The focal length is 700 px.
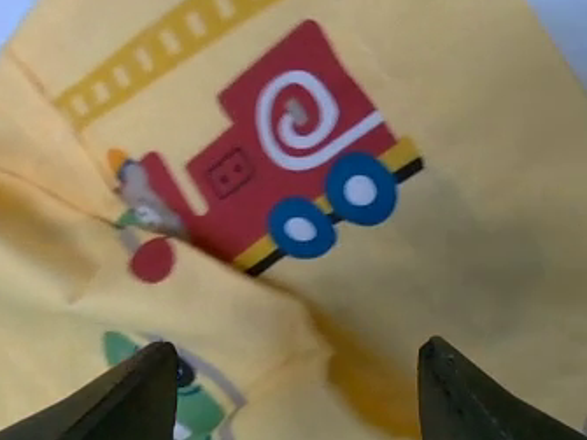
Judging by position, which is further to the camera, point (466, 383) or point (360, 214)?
point (360, 214)

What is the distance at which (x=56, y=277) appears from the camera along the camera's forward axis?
0.639ft

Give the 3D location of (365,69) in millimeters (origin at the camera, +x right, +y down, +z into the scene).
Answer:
(17, -34, 160)

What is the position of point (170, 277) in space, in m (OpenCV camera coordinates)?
(-0.033, 0.016, 0.191)

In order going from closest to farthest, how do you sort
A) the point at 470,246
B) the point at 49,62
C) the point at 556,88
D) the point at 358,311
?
the point at 556,88 < the point at 470,246 < the point at 358,311 < the point at 49,62

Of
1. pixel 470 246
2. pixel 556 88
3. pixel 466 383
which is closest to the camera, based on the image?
pixel 466 383

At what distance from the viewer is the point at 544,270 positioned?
6.02 inches

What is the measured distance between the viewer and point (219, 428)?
0.223 meters

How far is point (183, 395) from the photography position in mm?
223

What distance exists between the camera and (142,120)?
0.660 ft

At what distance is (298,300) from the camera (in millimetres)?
192

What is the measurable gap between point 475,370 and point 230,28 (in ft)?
0.341

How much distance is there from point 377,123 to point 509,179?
0.033m

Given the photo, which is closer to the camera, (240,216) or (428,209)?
(428,209)

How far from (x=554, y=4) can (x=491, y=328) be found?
2.94 inches

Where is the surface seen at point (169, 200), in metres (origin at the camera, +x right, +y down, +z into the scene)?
(-0.036, -0.005, 0.206)

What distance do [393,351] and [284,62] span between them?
7.9 centimetres

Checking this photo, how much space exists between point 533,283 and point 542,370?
2.3cm

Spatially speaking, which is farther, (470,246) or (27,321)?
(27,321)

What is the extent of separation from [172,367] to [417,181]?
0.229 feet

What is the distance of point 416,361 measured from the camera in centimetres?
17.9

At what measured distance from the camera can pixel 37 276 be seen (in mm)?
196

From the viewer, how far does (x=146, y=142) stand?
0.667 ft
